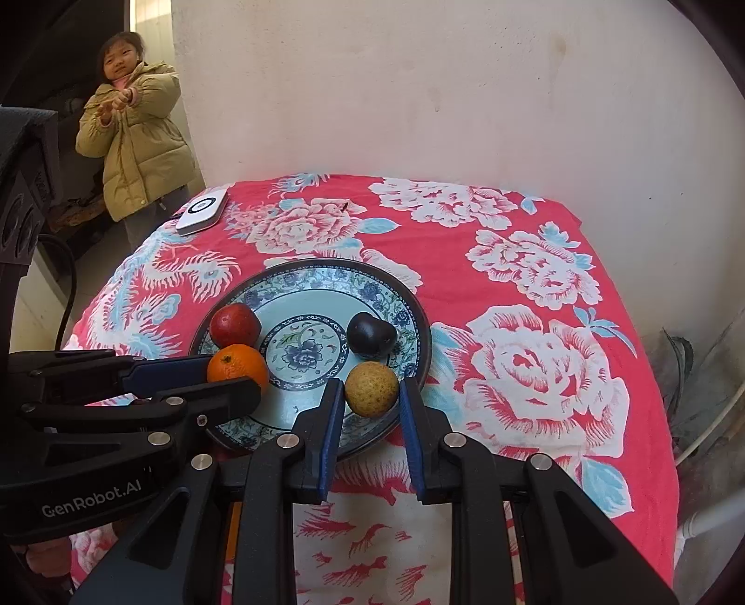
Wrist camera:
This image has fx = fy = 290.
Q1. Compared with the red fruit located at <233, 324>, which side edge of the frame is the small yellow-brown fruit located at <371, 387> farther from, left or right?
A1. left

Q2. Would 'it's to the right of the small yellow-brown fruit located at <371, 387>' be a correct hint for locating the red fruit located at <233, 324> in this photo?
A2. no

